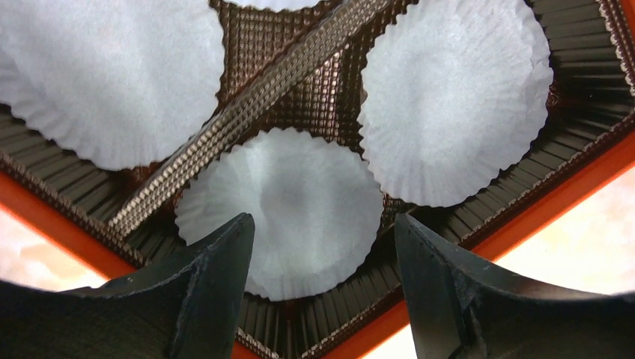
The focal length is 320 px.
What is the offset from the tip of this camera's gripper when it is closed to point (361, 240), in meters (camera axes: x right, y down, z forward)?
(0.021, 0.015, 0.032)

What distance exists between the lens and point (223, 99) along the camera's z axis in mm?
150

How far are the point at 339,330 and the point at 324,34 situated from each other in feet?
0.477

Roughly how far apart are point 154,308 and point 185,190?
109 mm

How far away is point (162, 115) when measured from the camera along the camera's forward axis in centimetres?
15.0

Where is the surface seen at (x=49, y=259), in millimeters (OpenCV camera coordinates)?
(-146, 43, 171)

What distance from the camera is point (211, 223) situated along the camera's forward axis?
172mm

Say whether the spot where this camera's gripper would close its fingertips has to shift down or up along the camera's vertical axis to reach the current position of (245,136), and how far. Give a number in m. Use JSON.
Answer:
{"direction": "up", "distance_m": 0.040}

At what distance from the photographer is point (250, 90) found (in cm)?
14.9

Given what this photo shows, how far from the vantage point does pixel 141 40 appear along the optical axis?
137 millimetres

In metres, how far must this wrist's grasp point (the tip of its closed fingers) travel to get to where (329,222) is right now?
0.028

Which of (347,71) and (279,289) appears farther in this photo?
(279,289)

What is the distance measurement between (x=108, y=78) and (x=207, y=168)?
58 mm

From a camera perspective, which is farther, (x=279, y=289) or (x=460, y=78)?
(x=279, y=289)

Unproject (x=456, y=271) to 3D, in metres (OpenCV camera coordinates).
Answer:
(0.034, 0.023, 0.082)

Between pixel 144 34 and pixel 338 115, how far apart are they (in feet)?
0.303

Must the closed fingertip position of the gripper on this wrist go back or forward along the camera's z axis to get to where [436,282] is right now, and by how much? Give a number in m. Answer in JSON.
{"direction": "back", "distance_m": 0.054}

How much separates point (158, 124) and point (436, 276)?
13.6 centimetres

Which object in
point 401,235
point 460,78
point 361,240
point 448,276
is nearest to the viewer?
point 448,276

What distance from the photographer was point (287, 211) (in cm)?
17.4

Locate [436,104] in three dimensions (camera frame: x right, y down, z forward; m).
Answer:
(0.057, -0.038, 0.162)

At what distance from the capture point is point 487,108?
0.539 ft

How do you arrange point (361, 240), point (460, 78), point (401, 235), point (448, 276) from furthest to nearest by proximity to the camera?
point (361, 240) → point (460, 78) → point (401, 235) → point (448, 276)

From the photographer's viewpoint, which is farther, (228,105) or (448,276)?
(228,105)

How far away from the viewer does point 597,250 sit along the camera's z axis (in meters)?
0.209

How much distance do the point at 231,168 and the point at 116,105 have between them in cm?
5.9

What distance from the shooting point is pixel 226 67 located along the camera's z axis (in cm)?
14.6
